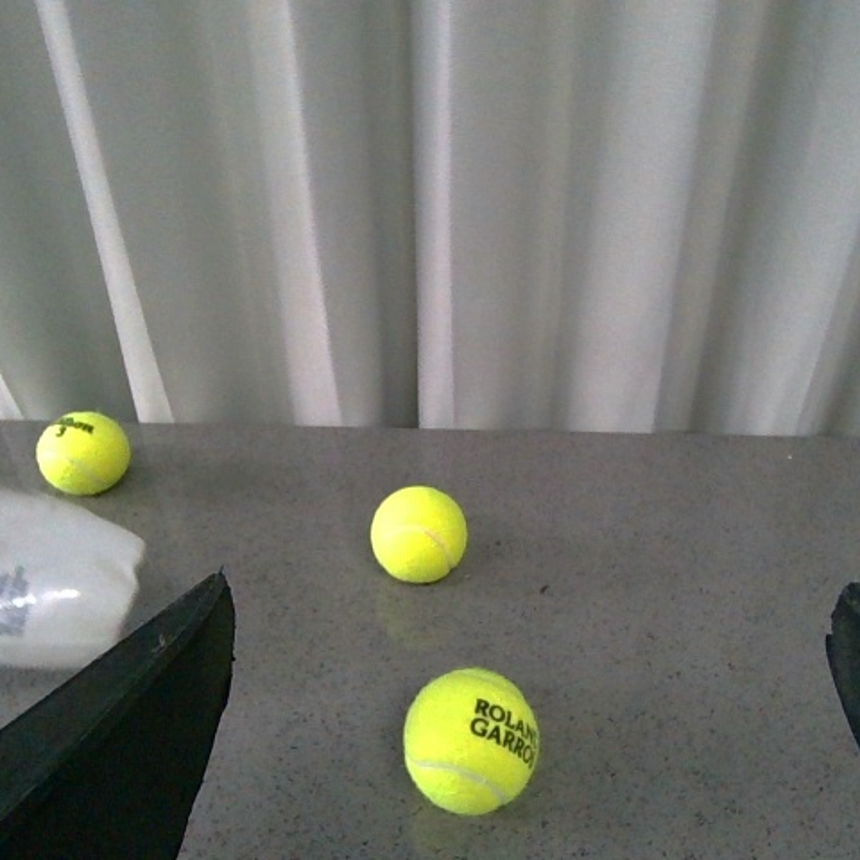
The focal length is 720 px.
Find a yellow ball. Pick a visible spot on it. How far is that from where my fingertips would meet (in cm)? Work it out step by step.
Where the fingertips would meet: at (517, 599), depth: about 10.0 cm
Yellow ball: at (85, 448), depth: about 56.6 cm
Forward = object depth - fingertip depth = 56.6 - 10.0 = 46.6 cm
Right of the fingertips: about -30.8 cm
Down from the fingertips: about -1.4 cm
Total distance = sqrt(forward^2 + right^2 + down^2) = sqrt(46.6^2 + (-30.8)^2 + (-1.4)^2) = 55.9 cm
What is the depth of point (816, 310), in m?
0.642
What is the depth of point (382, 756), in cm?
38.6
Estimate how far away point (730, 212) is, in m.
0.636
